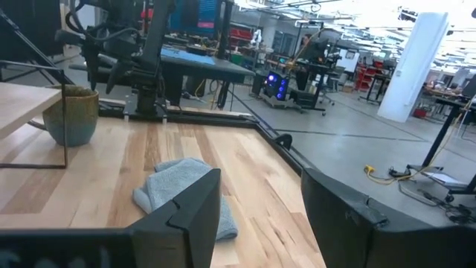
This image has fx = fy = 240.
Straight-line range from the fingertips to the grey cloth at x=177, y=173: 0.358m.
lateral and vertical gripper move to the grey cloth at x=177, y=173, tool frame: Left: 0.122m and down: 0.166m.
